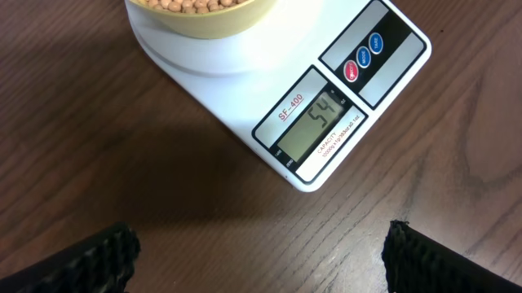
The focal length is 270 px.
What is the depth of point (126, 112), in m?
0.206
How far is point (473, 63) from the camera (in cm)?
21.0
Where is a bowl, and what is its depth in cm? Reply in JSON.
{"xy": [218, 24], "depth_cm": 14.8}
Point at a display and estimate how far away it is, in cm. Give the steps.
Pixel: (325, 110)
Edges: (285, 153), (334, 101)
Size in the image = √((334 − 285)² + (153 − 101)²) = 71 px
True size ≈ 5.2 cm
Distance from the camera = focal length × true size / size in the image = 270 × 5.2 / 71 = 19.8 cm
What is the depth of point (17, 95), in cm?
20.9
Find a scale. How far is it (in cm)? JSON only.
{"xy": [298, 80], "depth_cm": 18.7}
